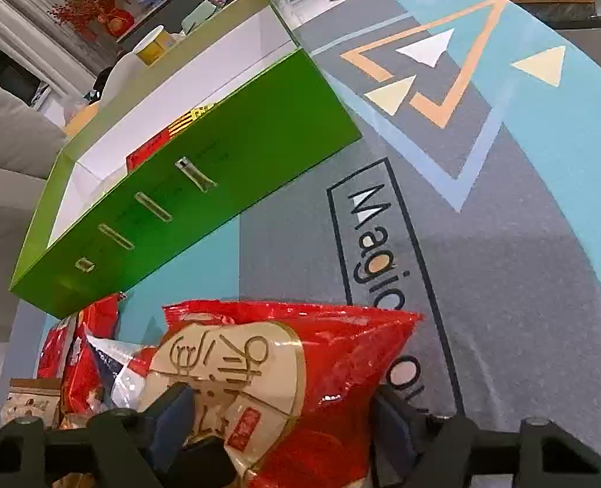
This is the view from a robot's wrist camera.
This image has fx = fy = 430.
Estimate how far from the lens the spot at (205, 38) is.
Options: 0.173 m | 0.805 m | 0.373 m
0.373 m
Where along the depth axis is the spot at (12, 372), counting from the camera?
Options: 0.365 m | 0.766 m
0.365 m
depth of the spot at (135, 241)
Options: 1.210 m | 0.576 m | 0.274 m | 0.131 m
0.274 m
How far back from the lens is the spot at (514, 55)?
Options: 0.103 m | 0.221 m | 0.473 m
0.221 m
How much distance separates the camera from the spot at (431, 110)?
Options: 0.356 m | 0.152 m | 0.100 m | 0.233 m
0.233 m
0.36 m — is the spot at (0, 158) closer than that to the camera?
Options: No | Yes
No
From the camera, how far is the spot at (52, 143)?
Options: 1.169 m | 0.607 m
0.607 m
